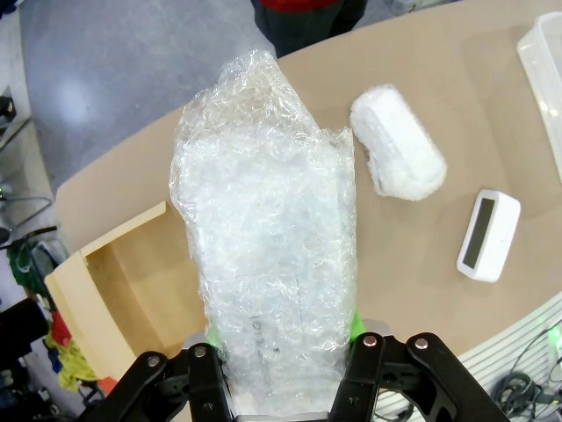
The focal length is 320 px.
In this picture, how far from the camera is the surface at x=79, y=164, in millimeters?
1436 mm from the camera.
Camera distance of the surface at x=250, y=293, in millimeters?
99 mm, roughly.
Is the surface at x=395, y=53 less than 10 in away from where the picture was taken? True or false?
false
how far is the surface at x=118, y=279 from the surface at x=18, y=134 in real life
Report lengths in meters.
1.766 m or so.
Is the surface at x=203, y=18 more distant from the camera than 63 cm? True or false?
true
